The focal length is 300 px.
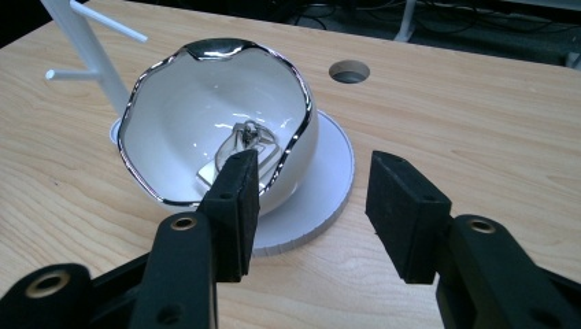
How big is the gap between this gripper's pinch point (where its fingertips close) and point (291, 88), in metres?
0.118

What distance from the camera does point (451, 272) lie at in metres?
0.070

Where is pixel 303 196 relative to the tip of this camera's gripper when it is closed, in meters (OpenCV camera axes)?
(0.002, 0.020, 0.129)

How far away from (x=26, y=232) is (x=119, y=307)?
0.283 metres

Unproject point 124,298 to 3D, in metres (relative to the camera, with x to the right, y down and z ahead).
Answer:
(-0.035, 0.028, 0.063)

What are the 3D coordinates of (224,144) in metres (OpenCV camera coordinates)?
(-0.052, -0.016, 0.236)

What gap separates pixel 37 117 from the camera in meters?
0.362

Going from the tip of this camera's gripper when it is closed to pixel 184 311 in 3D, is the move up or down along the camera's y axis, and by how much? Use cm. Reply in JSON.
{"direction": "down", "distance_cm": 1.7}

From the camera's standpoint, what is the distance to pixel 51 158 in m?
0.315

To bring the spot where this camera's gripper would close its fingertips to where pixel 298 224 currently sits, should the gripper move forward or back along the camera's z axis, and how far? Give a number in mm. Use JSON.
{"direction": "forward", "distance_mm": 114}

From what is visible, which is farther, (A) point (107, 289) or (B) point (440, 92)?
(B) point (440, 92)

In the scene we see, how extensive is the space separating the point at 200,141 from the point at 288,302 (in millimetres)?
150

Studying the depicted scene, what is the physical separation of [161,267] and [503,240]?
71 mm

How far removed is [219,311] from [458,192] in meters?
0.210

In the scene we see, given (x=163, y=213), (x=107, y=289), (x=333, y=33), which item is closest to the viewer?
(x=107, y=289)

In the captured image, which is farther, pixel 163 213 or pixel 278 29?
pixel 278 29

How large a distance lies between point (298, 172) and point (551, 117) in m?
0.278

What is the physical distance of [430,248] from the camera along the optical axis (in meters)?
0.076

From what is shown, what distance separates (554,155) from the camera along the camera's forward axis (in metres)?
0.264

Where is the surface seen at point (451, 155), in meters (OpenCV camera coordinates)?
(0.149, -0.008, 0.273)

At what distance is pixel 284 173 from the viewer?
0.589 ft

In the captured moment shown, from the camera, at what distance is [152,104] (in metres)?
0.227

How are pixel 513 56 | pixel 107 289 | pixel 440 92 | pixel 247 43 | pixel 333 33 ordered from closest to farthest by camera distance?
pixel 107 289, pixel 247 43, pixel 440 92, pixel 333 33, pixel 513 56

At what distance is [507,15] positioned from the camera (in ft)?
5.430

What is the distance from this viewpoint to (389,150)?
28.3 cm

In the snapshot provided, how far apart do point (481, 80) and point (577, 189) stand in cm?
15.1
